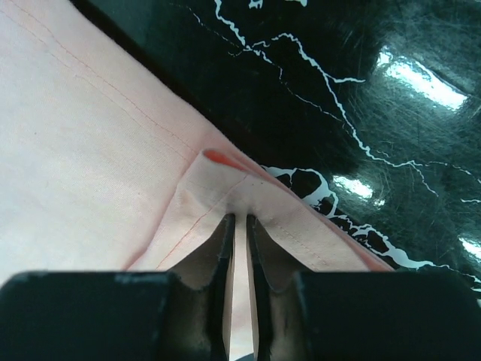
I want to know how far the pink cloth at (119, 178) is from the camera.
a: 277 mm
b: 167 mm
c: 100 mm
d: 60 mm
b: 167 mm
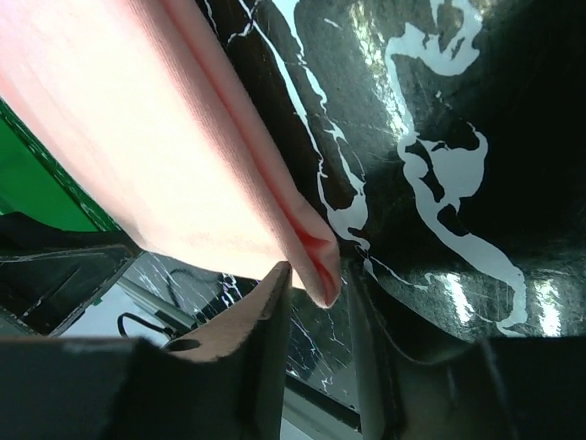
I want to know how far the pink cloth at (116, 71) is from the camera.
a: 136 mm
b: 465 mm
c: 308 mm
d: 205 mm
a: 136 mm
